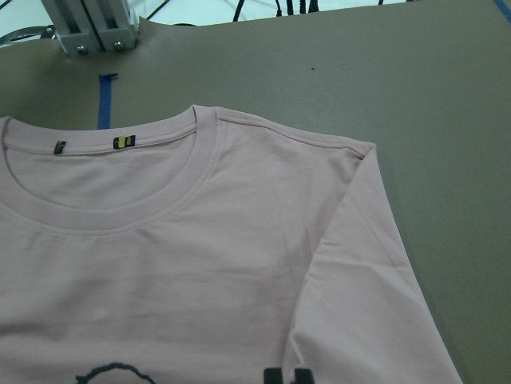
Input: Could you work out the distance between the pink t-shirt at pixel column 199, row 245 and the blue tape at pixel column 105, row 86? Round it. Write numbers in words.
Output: Eighteen centimetres
